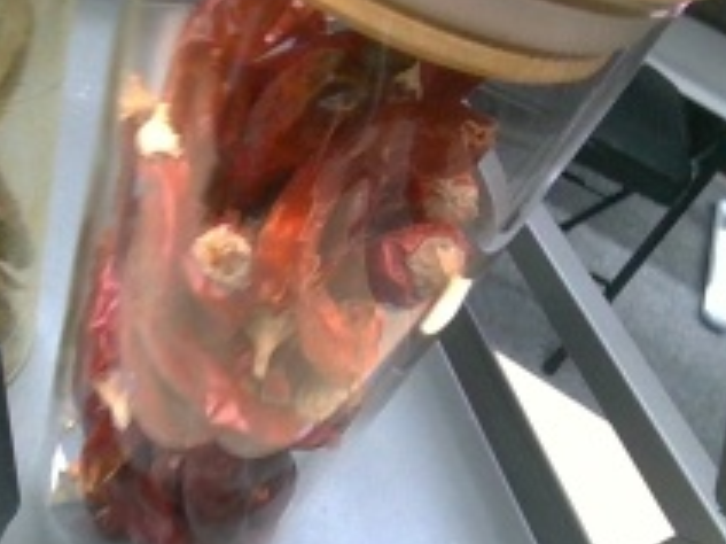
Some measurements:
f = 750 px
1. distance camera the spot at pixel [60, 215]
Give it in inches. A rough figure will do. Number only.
9
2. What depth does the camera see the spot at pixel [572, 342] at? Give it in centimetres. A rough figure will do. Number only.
21
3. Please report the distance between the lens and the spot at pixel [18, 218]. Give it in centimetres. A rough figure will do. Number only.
15
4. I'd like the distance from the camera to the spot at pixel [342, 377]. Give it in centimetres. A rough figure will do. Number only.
12
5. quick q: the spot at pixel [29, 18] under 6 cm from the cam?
no
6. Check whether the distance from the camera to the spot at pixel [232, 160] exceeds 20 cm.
no
